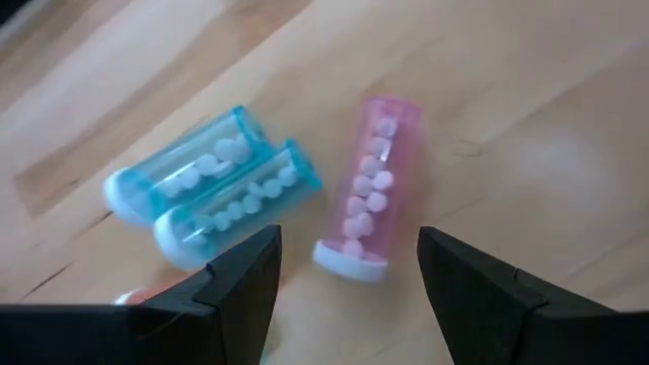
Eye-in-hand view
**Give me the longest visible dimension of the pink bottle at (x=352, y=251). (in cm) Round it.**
7 cm

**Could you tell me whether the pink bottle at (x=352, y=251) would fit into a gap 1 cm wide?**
no

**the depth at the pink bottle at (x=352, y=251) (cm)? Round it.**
12 cm

